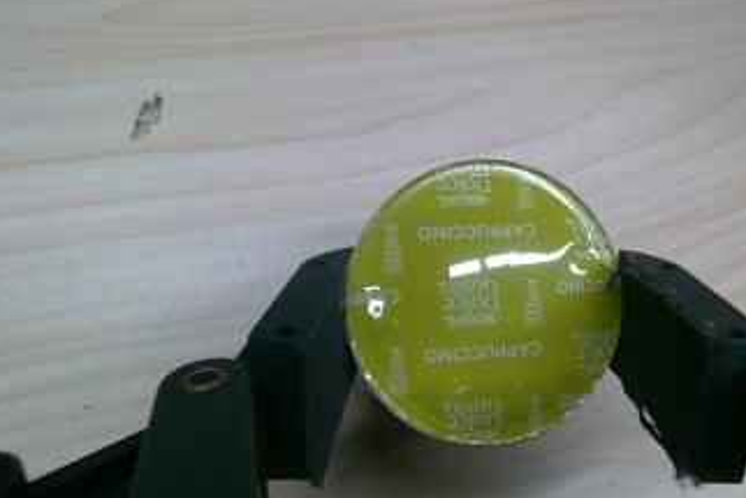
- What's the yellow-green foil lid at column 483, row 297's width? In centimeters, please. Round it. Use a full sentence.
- A gripper closing on the yellow-green foil lid at column 483, row 297 needs an opening of about 5cm.
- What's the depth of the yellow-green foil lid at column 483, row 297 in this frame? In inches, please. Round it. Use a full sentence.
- The yellow-green foil lid at column 483, row 297 is at a depth of 3in.
